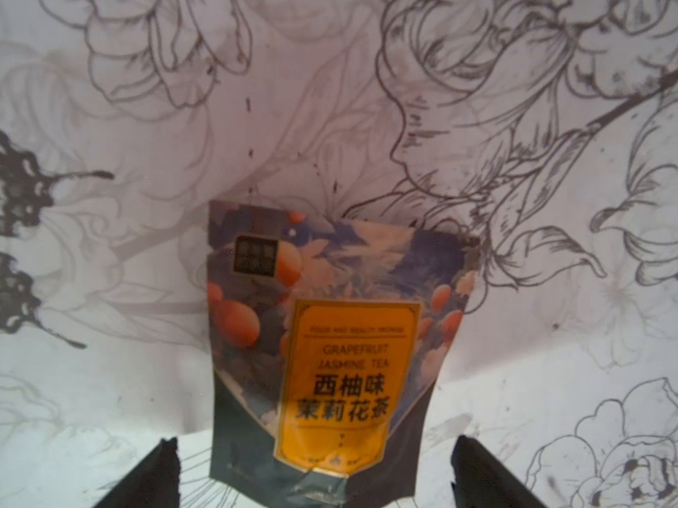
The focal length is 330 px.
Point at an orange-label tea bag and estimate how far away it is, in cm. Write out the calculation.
Location: (352, 340)
Opposite edges: (285, 375), (400, 392)
Apparent size = sqrt((400 - 285)**2 + (392 - 375)**2) = 116 px
Actual size ~ 3.2 cm
Depth = focal length * actual size / apparent size = 330 * 3.2 / 116 = 9.1 cm
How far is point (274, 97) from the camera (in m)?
0.082
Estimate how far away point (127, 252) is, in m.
0.087
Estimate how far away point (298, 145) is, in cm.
8.6
